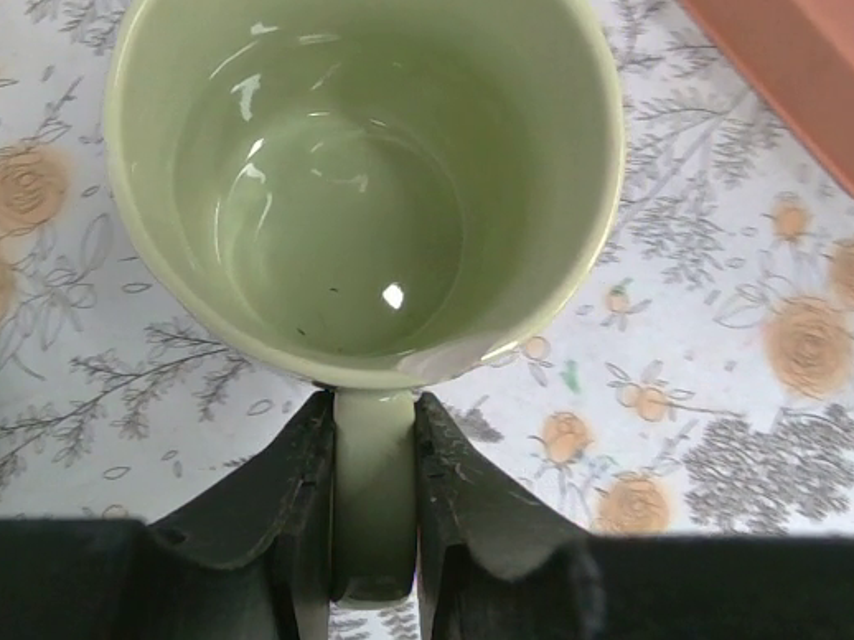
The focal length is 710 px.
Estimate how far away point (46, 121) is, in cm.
24.5
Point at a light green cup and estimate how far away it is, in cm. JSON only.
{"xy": [363, 119], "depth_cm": 18.4}
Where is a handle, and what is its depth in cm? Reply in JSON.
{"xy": [373, 515], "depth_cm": 12.4}
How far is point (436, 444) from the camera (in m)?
0.110
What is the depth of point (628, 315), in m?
0.277
